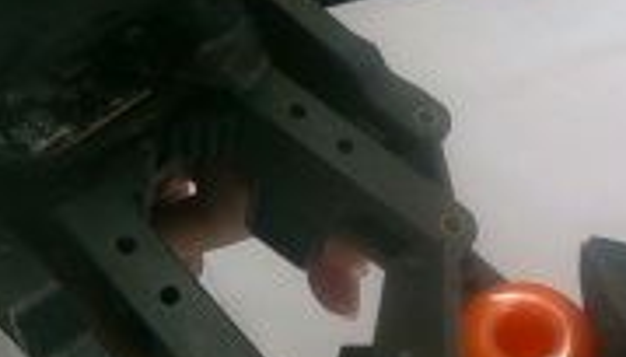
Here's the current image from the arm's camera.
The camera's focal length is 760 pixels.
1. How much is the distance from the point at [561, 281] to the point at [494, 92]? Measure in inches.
5.9 inches
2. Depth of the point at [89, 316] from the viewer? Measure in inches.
4.8 inches
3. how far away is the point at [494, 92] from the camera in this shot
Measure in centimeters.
40.0 centimeters
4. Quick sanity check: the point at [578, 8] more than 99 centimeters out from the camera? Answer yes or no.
no
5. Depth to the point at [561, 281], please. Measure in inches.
10.9 inches
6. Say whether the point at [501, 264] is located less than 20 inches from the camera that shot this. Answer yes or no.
yes
